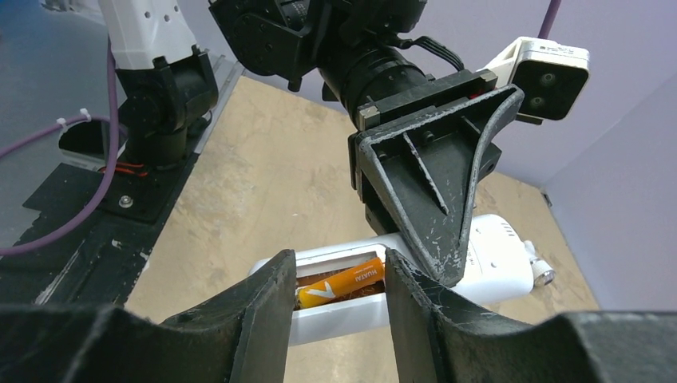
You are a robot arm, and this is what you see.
| viewer distance to the spot at 401,221 | 0.168 meters. |
| direct distance the spot at 125,231–the spot at 401,221 | 0.327 meters. |
| the spot at 125,231 camera range | 0.365 meters. |
| the spot at 60,86 camera range | 0.452 meters. |
| est. distance the spot at 168,199 to the spot at 591,223 | 0.770 meters. |
